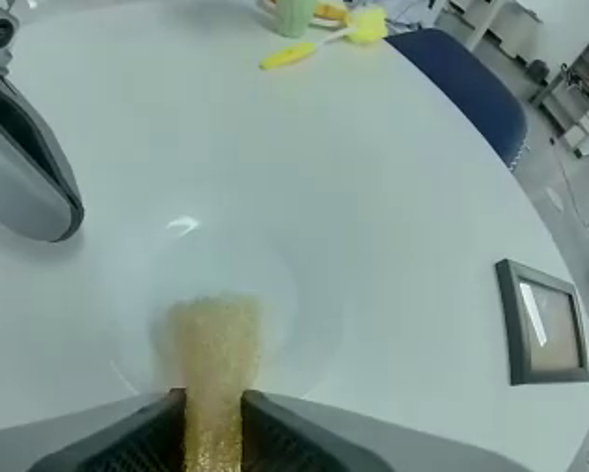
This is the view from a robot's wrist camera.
Given 30 centimetres, is the plate at (213, 265) nearer the camera than that?
=> yes
Given 10 centimetres, is the surface at (347, 163) nearer the camera than that?
=> no
Given 5 centimetres, is the surface at (2, 340) nearer the camera than that?
=> no
Given 40 centimetres, is the surface at (228, 221) nearer the camera than that?
=> yes
Given 8.6 centimetres, is the surface at (90, 338) nearer the camera than that?
=> no
Given 19 centimetres, is the surface at (371, 224) nearer the camera than that?
=> no
Depth order question: does the surface at (429, 109) come after the surface at (17, 362) going away from the camera?
=> yes
